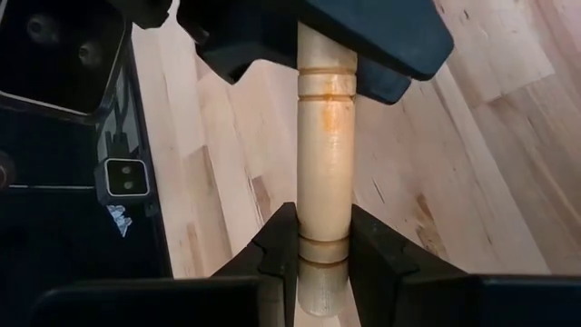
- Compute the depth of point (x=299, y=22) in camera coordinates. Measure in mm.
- Approximately 82 mm.
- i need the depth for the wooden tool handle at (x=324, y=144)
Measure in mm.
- Somewhere near 88 mm.
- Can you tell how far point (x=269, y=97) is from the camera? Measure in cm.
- I'd say 26.5 cm.
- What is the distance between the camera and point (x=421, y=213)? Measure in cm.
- Point (x=421, y=213) sits about 18.9 cm away.
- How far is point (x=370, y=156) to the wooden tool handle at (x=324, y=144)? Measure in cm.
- approx 13.0 cm
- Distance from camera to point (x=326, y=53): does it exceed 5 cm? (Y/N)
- Y
